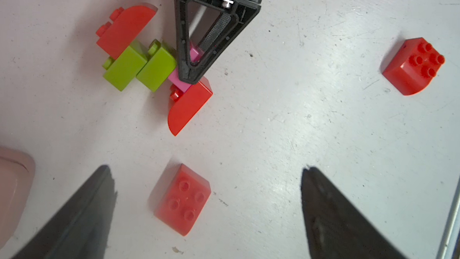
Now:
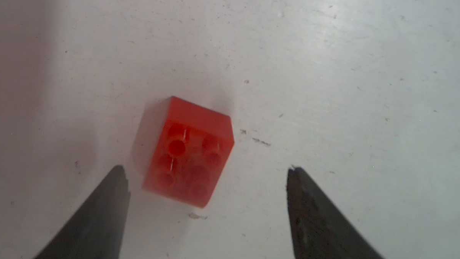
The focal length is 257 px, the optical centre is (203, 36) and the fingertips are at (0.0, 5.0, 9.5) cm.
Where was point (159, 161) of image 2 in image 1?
[167, 199]
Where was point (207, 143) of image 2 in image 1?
[197, 189]
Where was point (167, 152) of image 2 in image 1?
[174, 192]
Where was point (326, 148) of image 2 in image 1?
[257, 214]
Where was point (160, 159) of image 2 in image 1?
[168, 198]
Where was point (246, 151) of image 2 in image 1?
[214, 206]
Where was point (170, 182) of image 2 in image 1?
[170, 214]
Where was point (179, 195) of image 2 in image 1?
[173, 224]
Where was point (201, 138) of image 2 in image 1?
[194, 186]
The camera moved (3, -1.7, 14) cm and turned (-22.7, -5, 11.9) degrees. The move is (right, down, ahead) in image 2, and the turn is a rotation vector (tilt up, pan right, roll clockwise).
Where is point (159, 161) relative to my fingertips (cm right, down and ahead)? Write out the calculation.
Same point in image 1: (167, 199)
Lens distortion: small, but non-square pixels can throw off triangulation
Estimated depth ≈ 11.4 cm
Right of the camera ≈ -2.0 cm
Down from the camera ≈ 5.2 cm
Offset = (right, down, depth) - fingertips = (-2.0, 5.2, 11.4) - (0.0, 5.0, 9.5) = (-2.0, 0.2, 1.9) cm
Between the fingers? no
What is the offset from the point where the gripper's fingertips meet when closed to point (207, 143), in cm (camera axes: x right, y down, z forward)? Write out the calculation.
Same point in image 1: (197, 189)
Lens distortion: small, but non-square pixels can throw off triangulation
Estimated depth ≈ 11.1 cm
Right of the camera ≈ 0.2 cm
Down from the camera ≈ 4.3 cm
Offset = (right, down, depth) - fingertips = (0.2, 4.3, 11.1) - (0.0, 5.0, 9.5) = (0.2, -0.7, 1.6) cm
Between the fingers? no
